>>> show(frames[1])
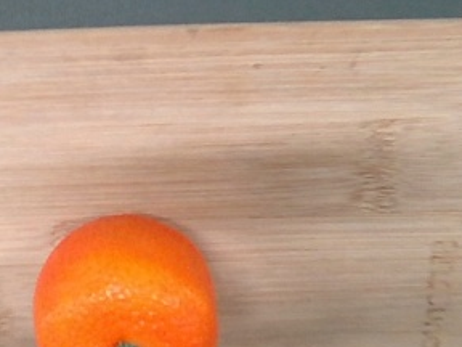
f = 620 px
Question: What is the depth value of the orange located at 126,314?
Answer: about 0.199 m

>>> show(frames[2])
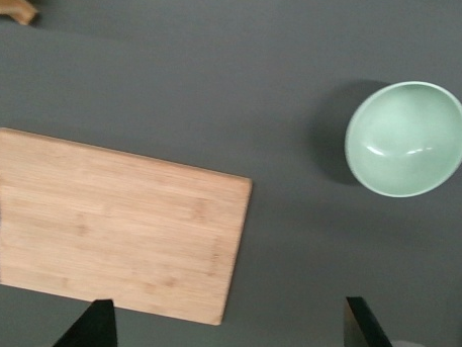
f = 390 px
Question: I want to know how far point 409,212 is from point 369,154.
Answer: about 0.111 m

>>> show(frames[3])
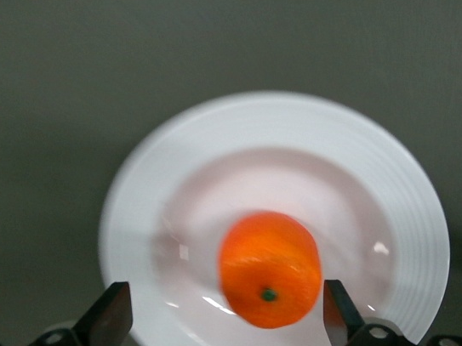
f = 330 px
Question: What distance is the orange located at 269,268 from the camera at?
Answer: about 0.177 m

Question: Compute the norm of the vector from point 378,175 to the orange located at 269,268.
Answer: about 0.093 m

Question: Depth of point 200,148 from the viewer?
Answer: about 0.212 m

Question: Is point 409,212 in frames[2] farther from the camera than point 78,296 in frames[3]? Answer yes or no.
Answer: yes

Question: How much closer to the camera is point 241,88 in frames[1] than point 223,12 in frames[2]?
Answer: 0.208 m

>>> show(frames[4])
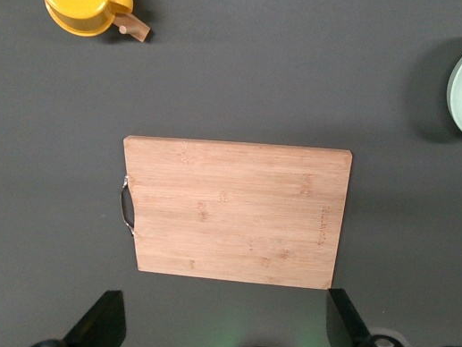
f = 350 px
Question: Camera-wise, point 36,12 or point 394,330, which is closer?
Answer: point 36,12

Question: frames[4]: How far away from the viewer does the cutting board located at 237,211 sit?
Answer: about 0.532 m

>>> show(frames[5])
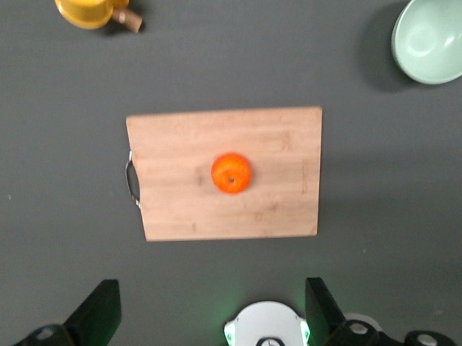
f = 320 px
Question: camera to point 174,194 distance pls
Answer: about 0.584 m

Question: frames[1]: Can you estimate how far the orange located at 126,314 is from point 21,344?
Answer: about 0.083 m

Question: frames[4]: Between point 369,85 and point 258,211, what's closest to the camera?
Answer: point 369,85

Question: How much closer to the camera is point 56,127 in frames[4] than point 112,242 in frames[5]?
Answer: 0.089 m

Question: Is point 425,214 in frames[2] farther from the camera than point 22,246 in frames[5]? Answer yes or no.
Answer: no

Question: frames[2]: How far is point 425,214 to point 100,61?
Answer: about 0.459 m

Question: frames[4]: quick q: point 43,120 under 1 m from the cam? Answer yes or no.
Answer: yes

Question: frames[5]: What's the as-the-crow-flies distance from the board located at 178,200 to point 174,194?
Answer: about 0.013 m

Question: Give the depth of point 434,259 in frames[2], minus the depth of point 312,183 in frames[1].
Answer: 0.281 m

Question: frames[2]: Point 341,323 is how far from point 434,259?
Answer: about 0.167 m

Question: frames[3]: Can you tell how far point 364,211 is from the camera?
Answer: about 0.218 m

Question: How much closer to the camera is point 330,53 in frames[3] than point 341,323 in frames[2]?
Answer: 0.369 m

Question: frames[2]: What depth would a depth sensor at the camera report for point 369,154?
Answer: about 0.470 m

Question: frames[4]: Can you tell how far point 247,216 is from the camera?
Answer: about 0.533 m

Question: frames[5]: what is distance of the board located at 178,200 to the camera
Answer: about 0.587 m

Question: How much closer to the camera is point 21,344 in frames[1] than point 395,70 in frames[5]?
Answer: 0.263 m

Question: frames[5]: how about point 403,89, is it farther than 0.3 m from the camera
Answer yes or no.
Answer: yes

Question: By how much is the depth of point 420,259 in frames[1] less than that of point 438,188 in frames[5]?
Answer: 0.308 m

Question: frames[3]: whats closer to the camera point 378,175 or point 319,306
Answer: point 378,175

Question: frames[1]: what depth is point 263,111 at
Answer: about 0.242 m

